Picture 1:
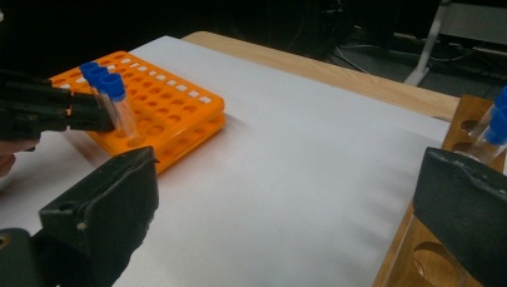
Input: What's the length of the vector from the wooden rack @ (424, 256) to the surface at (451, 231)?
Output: In the real scene, the wooden rack @ (424, 256) and the surface at (451, 231) are separated by 0.074 meters, point to point.
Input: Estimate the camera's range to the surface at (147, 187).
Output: Along the camera's viewing axis, the surface at (147, 187) is 0.079 meters out.
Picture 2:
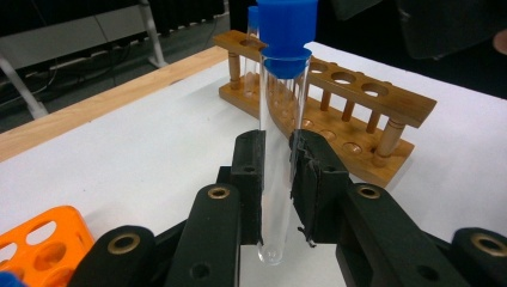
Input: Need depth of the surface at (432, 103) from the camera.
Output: Measured from the camera, the surface at (432, 103) is 0.205 meters away.
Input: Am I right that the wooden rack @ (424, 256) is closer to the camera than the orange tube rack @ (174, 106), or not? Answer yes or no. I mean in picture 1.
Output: yes
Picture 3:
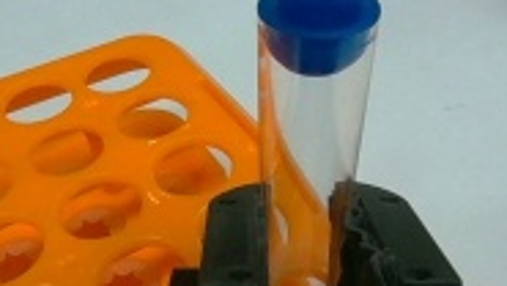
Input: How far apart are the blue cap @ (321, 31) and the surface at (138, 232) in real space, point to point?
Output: The distance of the blue cap @ (321, 31) from the surface at (138, 232) is about 0.077 meters.
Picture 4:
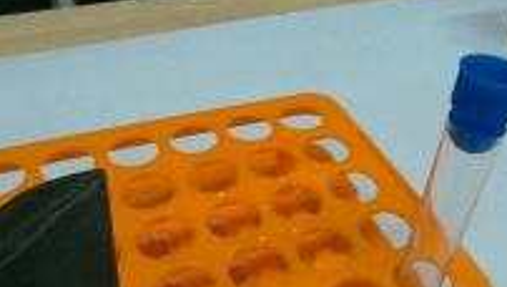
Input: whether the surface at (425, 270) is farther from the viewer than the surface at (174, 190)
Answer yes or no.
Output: no
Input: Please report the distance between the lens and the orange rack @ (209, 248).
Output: The z-distance from the camera to the orange rack @ (209, 248) is 0.171 meters.
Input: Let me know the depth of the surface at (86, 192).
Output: The picture puts the surface at (86, 192) at a depth of 0.086 meters.
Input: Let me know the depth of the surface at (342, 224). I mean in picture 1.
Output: In camera coordinates, the surface at (342, 224) has a depth of 0.240 meters.
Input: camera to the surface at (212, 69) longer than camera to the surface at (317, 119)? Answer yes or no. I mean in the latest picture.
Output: yes
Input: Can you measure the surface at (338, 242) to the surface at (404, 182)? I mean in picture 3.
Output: The distance separating the surface at (338, 242) and the surface at (404, 182) is roughly 0.124 meters.
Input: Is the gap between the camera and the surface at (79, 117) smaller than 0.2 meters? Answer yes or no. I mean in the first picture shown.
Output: no
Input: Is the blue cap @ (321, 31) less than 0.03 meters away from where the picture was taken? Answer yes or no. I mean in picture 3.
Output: no
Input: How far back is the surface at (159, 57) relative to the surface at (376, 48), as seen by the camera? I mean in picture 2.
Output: The depth gap between the surface at (376, 48) and the farther surface at (159, 57) is 0.893 meters.
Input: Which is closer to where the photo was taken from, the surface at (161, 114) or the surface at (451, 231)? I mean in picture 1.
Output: From the camera's viewpoint, the closer of the surface at (161, 114) and the surface at (451, 231) is the surface at (451, 231).
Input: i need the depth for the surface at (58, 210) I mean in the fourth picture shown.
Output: The surface at (58, 210) has a depth from the camera of 0.080 meters.
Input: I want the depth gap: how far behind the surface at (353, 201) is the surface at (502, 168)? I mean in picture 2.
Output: The depth offset of the surface at (502, 168) relative to the surface at (353, 201) is 0.198 meters.
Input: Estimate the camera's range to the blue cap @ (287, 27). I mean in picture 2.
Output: Looking through the camera, the blue cap @ (287, 27) is about 0.056 meters away.
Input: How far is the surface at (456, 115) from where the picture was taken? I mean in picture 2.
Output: In camera coordinates, the surface at (456, 115) has a depth of 0.331 meters.
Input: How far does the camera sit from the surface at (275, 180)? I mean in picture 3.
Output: The distance from the camera to the surface at (275, 180) is 0.073 meters.
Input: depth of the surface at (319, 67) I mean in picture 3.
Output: The depth of the surface at (319, 67) is 0.062 meters.
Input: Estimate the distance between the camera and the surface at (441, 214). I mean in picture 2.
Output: In camera coordinates, the surface at (441, 214) has a depth of 0.228 meters.
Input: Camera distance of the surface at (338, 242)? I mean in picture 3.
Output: The surface at (338, 242) sits 0.079 meters from the camera.
